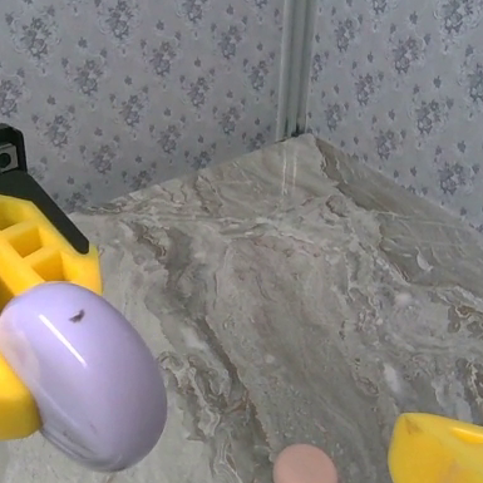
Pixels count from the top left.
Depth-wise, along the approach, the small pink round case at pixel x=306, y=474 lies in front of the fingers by 200 millimeters.
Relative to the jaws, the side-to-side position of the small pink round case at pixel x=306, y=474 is 102 millimeters to the right.
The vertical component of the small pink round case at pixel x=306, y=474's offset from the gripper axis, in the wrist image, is 242 millimeters down.
